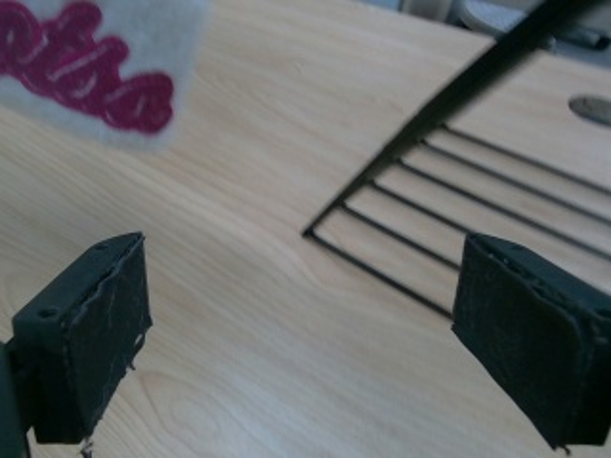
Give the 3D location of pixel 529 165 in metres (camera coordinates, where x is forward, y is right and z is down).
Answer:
(0.313, 0.160, -0.046)

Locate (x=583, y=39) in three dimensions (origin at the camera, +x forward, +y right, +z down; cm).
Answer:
(175.4, 110.0, -75.8)

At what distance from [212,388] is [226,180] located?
140 millimetres

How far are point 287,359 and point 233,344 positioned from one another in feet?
0.088

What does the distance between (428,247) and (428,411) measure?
96mm

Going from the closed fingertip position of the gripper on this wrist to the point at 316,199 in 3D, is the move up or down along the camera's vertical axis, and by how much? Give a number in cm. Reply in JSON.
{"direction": "up", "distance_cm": 2.5}

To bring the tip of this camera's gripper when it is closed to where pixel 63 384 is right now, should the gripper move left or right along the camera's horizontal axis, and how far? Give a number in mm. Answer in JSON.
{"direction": "left", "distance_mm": 36}

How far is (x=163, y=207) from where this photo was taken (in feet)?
0.835

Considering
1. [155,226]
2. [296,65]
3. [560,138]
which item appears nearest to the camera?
[155,226]

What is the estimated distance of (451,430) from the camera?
18.4 cm

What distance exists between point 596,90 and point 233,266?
0.369 meters

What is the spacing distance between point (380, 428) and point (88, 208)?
20.5 centimetres

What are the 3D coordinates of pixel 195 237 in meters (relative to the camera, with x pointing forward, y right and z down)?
(0.241, -0.065, 0.005)

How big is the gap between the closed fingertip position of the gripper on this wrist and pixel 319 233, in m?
0.139

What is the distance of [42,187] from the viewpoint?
25.7 centimetres

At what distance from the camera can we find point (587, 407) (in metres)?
0.070

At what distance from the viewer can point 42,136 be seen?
0.291 meters

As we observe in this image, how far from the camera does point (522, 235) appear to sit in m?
0.267

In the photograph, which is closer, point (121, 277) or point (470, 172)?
point (121, 277)

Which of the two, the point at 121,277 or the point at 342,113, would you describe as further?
the point at 342,113

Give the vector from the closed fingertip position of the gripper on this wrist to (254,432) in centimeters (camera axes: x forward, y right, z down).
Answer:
(6.2, -2.0, 8.0)

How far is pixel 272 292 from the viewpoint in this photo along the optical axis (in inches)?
8.69

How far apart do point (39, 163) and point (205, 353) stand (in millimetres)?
190

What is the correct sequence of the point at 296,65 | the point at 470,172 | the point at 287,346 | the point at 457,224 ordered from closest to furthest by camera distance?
1. the point at 287,346
2. the point at 457,224
3. the point at 470,172
4. the point at 296,65

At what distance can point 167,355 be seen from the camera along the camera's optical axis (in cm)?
19.2

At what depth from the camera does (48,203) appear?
24.8 cm

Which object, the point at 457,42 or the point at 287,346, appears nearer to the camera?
the point at 287,346
